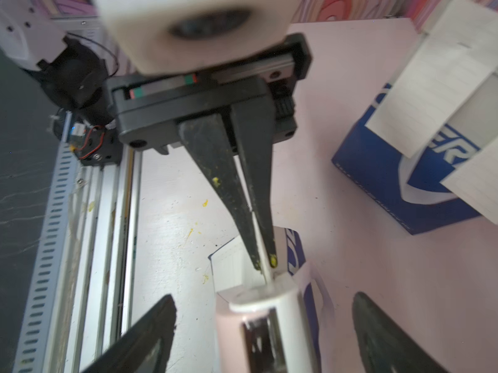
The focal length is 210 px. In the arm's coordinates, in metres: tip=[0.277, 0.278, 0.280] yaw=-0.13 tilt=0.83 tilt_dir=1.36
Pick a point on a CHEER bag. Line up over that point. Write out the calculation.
CHEER bag: at (397, 180)
Spot straight below the gripper: (267, 305)
Gap right in the picture ~ 0.220 m
Gap up in the picture ~ 0.142 m
Picture right, in the arm's axes = (cos(yaw), sin(yaw)) = (cos(-0.13), sin(-0.13)) = (0.992, -0.130)
Picture up, in the arm's axes = (-sin(yaw), cos(yaw)) = (0.130, 0.992)
Move = gap right * picture right + gap up * picture up = 0.220 * (0.992, -0.130) + 0.142 * (0.130, 0.992) = (0.237, 0.112) m
Goal = tip + move = (0.277, 0.278) + (0.237, 0.112) = (0.514, 0.390) m
Distance to move = sqrt(0.237**2 + 0.112**2) = 0.262 m
Lined up before moving (within 0.02 m)? 0.262 >= 0.02, so no
